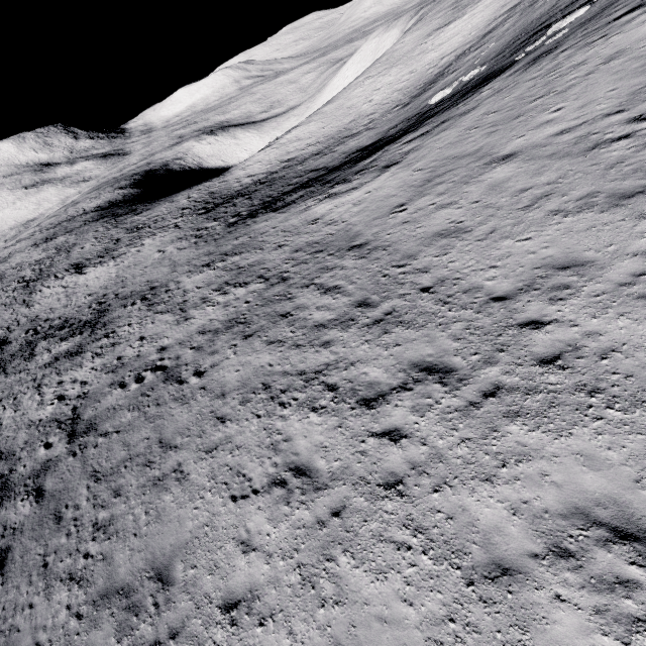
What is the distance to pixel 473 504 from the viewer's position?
5785mm

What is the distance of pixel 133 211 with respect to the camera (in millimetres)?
61031

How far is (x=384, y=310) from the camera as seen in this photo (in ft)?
34.5

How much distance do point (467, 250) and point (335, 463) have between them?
7615 millimetres

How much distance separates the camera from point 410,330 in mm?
9328

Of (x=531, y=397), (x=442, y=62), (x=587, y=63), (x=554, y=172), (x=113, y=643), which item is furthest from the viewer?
(x=442, y=62)

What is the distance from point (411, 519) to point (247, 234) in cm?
2324

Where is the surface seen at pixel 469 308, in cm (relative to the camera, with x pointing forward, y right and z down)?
(877, 399, -40)

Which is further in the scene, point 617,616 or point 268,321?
point 268,321

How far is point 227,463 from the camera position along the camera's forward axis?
362 inches

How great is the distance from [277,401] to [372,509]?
4449 millimetres

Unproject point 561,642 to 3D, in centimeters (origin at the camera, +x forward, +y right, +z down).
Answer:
(428, 316, 423)

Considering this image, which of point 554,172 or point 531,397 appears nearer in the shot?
point 531,397

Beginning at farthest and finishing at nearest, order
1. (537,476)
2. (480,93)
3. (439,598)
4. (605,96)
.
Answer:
(480,93) > (605,96) > (537,476) > (439,598)

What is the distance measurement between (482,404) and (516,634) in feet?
11.8

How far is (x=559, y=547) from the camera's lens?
488 cm

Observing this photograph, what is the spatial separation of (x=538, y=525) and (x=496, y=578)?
107 cm

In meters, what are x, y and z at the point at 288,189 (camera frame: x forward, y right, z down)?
(32.19, -3.47, -13.33)

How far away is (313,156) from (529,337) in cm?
4068

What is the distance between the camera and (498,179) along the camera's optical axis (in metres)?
12.0

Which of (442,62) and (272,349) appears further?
(442,62)

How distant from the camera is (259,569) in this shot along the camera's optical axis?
6766mm

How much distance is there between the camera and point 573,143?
35.9ft
